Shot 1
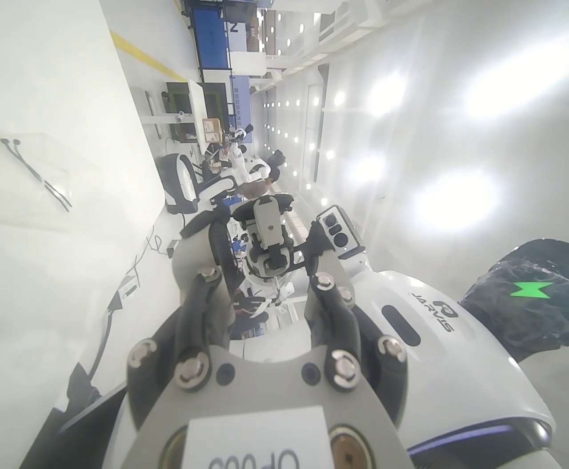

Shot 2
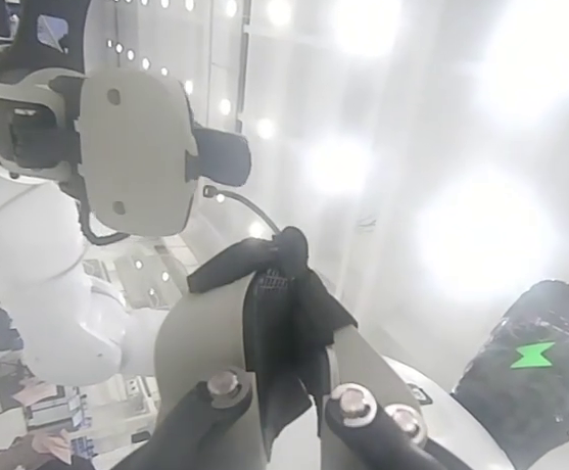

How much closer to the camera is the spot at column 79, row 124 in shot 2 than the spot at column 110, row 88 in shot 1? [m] 0.24
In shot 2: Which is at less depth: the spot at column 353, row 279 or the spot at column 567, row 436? spot at column 567, row 436
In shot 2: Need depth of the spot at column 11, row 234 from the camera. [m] 0.32
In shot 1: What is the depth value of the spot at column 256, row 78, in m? 5.82
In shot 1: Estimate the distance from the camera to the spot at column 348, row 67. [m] 4.76
